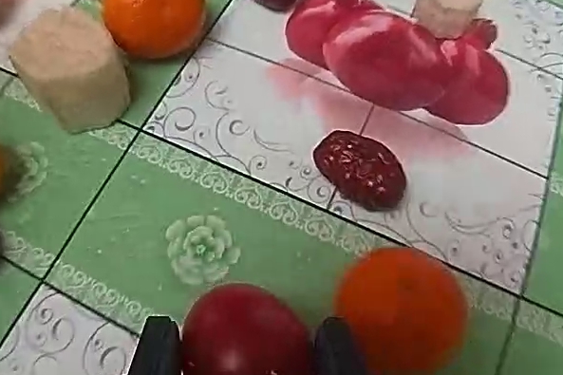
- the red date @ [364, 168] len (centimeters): 2.9
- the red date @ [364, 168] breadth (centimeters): 2.0
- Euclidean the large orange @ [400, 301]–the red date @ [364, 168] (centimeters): 4.5
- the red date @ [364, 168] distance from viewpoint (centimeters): 17.0
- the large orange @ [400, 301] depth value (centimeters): 14.0
